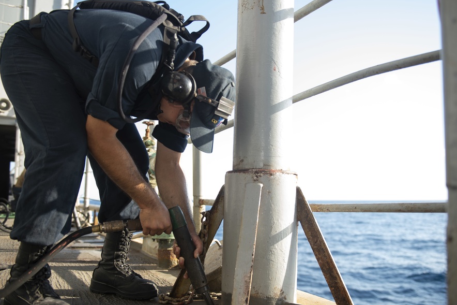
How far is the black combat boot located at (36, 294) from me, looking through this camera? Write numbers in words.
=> One hundred seventy-nine centimetres
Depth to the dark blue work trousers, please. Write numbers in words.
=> One hundred eighty-three centimetres
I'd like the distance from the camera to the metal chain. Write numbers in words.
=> One hundred ninety-nine centimetres
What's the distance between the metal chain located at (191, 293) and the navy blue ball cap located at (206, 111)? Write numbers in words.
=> Seventy centimetres
